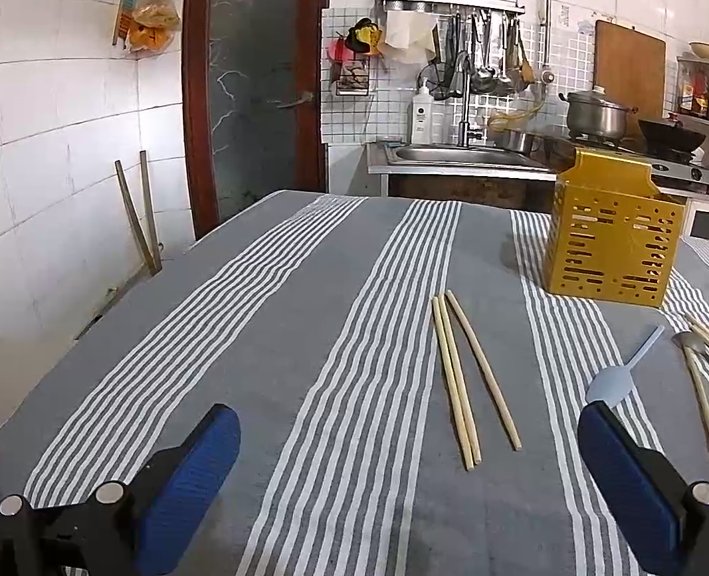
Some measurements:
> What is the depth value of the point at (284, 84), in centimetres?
The point at (284, 84) sits about 156.8 centimetres away.
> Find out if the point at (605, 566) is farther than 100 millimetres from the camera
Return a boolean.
True
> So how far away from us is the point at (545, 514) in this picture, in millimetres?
About 188 millimetres.
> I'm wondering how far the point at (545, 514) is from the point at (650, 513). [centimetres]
About 16.5 centimetres, straight-line.
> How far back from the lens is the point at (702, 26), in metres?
1.231 metres or so.
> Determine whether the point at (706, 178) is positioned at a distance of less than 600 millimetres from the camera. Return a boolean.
False
